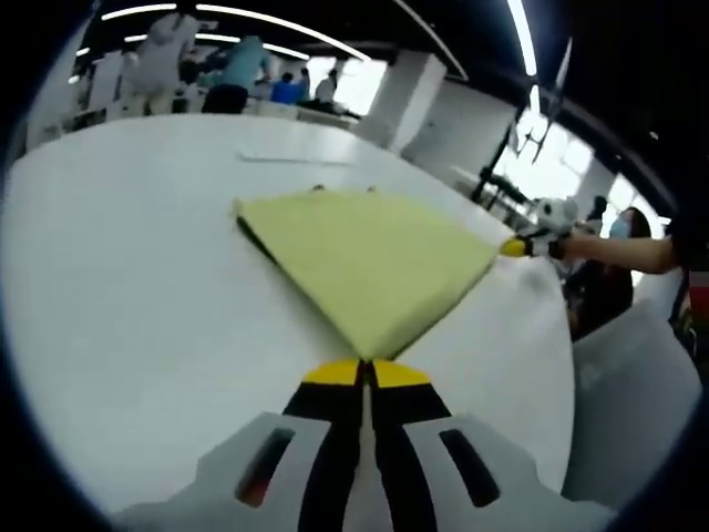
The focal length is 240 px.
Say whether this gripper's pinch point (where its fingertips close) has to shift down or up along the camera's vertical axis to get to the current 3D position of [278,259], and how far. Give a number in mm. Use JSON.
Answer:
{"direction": "up", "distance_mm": 51}

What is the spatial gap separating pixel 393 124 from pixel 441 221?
3.991 meters

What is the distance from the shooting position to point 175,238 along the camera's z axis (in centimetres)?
14.6

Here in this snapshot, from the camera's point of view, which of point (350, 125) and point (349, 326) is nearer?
point (349, 326)

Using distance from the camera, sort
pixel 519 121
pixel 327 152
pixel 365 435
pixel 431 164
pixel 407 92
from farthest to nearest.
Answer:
1. pixel 431 164
2. pixel 407 92
3. pixel 519 121
4. pixel 327 152
5. pixel 365 435

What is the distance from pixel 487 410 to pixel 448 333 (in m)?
0.076

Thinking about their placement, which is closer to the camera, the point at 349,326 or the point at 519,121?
the point at 349,326

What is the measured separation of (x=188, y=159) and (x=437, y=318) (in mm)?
399

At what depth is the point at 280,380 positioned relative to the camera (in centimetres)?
10.6

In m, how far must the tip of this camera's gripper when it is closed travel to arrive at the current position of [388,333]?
0.030

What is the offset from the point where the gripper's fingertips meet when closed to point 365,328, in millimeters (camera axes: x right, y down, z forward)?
(3, -8, 19)

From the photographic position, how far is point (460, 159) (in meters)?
3.935

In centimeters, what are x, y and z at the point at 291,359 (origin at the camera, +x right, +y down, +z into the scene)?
(-4.0, 5.5, 11.9)

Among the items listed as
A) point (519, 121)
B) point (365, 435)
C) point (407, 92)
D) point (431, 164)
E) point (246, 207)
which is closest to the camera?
point (365, 435)

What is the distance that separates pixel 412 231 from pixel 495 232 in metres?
0.400

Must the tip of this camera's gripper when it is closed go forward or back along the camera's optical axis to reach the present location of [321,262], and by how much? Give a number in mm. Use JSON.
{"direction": "forward", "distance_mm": 61}

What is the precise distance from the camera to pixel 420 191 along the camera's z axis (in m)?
0.554

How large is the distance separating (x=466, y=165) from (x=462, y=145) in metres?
0.410

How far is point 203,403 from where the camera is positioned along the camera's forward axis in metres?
0.077

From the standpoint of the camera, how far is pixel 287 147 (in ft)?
1.505

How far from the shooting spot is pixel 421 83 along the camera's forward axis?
317.6 cm

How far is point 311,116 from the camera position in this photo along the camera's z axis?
211.9 cm

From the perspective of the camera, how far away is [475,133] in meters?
3.641

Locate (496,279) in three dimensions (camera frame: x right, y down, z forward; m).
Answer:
(0.199, 0.029, 0.312)

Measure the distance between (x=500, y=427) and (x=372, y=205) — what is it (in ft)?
0.978

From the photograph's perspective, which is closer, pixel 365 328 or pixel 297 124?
pixel 365 328

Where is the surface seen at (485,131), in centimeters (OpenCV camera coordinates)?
(230.1, -244.1, 352.6)
